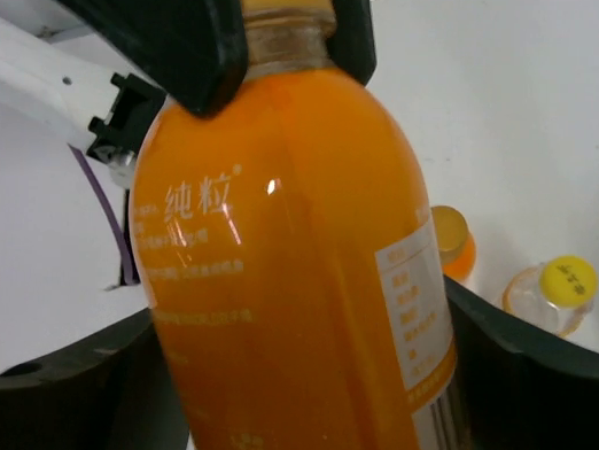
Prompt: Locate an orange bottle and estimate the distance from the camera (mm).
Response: <295, 281>, 69 mm

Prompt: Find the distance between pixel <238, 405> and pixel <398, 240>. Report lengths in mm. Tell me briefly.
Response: Around 38 mm.

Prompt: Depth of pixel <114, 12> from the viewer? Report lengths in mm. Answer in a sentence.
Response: Its depth is about 75 mm.

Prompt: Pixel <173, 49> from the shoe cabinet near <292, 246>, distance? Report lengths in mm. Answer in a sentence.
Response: I can't tell, because I don't see any shoe cabinet.

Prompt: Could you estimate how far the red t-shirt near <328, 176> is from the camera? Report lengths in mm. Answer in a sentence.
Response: No red t-shirt in view, so I can't say.

